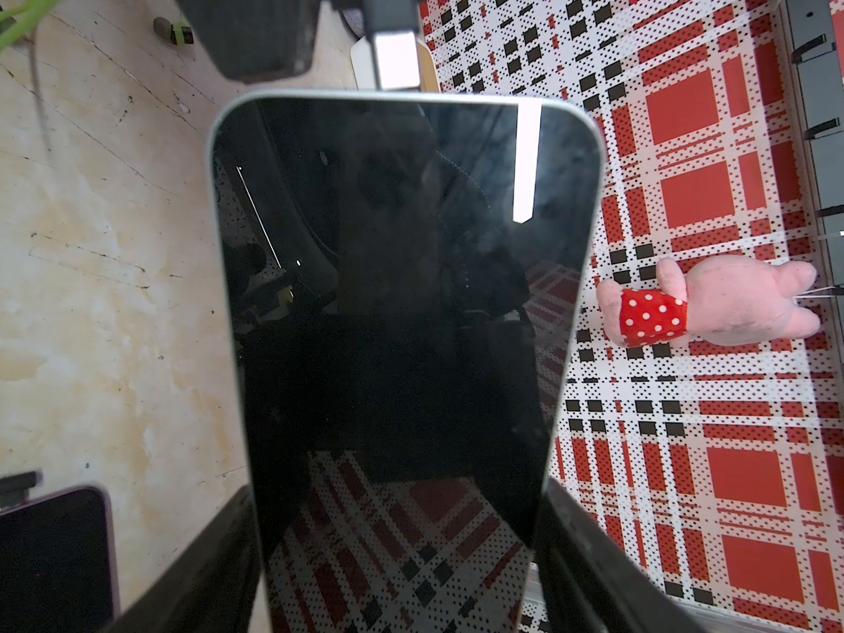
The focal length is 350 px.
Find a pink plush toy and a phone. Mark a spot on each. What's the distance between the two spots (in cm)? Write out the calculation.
Pink plush toy: pixel (729, 304), depth: about 39.9 cm
Phone: pixel (15, 570), depth: about 16.9 cm
Offset across the image: about 57.2 cm
Depth offset = 39.9 - 16.9 = 23.0 cm
Straight-line distance = sqrt(offset across the image^2 + depth offset^2) = sqrt(57.2^2 + 23.0^2) = 61.7 cm
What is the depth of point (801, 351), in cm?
43.9
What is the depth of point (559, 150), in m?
0.068
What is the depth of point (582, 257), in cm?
7.2
